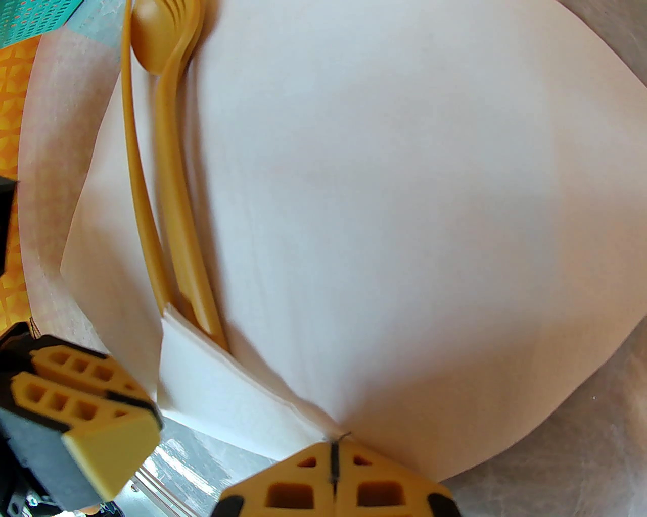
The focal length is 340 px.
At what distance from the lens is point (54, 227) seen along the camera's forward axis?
0.664 ft

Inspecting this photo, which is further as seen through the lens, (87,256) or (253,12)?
(87,256)

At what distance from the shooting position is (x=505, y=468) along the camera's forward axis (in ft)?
0.218

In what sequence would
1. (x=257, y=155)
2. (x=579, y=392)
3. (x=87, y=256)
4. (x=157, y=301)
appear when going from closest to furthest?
1. (x=579, y=392)
2. (x=257, y=155)
3. (x=157, y=301)
4. (x=87, y=256)

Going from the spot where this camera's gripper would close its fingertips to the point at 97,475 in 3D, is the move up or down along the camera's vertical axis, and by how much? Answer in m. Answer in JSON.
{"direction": "down", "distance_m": 0.019}

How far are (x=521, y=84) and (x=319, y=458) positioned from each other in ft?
0.315

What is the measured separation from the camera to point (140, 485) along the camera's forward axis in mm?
250

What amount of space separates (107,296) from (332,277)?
0.437 feet

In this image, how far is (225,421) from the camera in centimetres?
10.4

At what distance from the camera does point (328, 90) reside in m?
0.067

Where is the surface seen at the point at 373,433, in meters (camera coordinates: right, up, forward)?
(0.012, -0.040, 0.080)

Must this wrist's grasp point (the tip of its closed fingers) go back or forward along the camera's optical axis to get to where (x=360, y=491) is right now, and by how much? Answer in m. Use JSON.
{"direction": "back", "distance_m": 0.023}

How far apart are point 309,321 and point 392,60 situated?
63 millimetres

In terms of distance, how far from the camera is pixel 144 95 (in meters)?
0.099

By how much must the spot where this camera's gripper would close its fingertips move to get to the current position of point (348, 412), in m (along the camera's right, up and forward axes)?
(0.003, 0.014, -0.008)

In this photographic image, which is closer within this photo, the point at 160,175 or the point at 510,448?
the point at 510,448

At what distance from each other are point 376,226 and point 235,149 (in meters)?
0.043

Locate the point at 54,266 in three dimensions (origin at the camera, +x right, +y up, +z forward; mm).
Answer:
(-241, 10, 221)

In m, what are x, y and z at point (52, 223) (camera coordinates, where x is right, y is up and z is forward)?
(-0.230, 0.045, 0.205)

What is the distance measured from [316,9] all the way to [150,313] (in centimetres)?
12.2

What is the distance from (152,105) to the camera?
9.7cm

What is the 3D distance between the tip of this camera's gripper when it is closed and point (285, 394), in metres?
0.021

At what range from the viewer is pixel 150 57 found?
8.3cm

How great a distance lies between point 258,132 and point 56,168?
0.225 meters

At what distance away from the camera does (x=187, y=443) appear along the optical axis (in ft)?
0.476

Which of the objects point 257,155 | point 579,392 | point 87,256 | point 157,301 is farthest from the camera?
point 87,256
